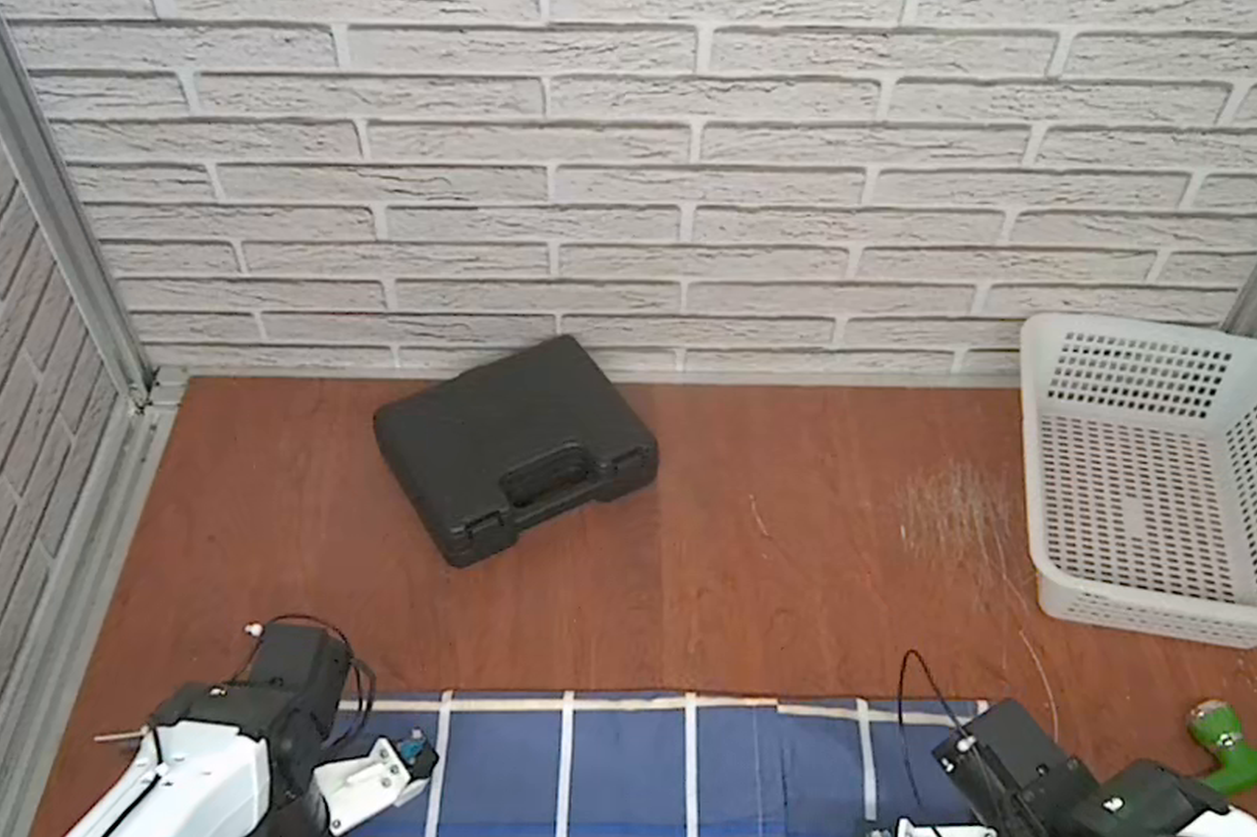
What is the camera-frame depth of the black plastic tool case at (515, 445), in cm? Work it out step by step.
True span: about 24.8 cm
Opposite edges: (404, 495), (626, 395)
Span in pixels = sqrt((626 - 404)^2 + (495 - 395)^2) = 243 px
Focal length: about 1130 px
Depth = focal length * true span / span in pixels = 1130 * 24.8 / 243 = 115.3 cm
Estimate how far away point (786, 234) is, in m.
1.130
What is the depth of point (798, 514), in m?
1.131
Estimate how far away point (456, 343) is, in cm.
123.5
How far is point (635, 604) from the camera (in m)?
1.058
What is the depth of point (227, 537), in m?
1.103
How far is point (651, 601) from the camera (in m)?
1.059
